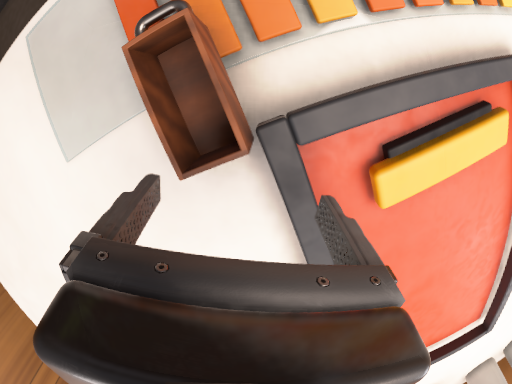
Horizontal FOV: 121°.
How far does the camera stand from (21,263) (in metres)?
0.373

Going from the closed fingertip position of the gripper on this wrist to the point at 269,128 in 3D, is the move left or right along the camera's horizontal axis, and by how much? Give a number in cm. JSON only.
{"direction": "right", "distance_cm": 2.1}

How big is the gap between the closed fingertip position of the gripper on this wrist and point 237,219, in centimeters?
12.1

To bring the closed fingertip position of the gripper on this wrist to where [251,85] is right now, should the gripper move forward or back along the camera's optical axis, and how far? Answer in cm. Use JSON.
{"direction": "forward", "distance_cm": 5.8}

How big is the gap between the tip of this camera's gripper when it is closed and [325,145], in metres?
0.118

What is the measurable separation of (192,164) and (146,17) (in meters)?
0.139

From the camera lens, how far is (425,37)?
182 mm

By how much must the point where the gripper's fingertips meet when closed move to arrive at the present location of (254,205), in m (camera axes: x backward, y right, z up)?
(-0.109, 0.009, -0.012)

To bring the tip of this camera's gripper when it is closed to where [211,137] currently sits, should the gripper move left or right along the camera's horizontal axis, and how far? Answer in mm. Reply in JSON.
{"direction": "left", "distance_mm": 32}

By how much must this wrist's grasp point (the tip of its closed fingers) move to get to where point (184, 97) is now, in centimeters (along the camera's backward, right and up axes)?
(-4.6, -5.7, 9.3)

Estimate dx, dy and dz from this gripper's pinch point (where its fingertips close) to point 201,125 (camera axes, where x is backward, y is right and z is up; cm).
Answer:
(-5.6, -4.1, 6.7)

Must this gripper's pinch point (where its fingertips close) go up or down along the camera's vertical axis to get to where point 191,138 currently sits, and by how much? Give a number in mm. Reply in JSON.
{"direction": "up", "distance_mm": 55}

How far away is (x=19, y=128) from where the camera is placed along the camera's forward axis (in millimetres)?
244

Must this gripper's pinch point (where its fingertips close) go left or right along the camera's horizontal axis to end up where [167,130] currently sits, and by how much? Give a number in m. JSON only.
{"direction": "left", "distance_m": 0.059}

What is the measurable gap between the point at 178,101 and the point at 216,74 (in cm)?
7.6

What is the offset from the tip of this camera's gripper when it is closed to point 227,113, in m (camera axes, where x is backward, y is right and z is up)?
(0.002, -0.009, 0.058)

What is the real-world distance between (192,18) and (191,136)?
0.113m

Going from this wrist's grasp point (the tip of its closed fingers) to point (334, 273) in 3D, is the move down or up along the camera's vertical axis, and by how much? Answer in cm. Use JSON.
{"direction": "down", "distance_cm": 2.4}

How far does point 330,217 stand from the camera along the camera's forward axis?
14.3cm

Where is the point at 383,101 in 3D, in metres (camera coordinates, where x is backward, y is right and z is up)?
(-0.170, 0.105, 0.074)
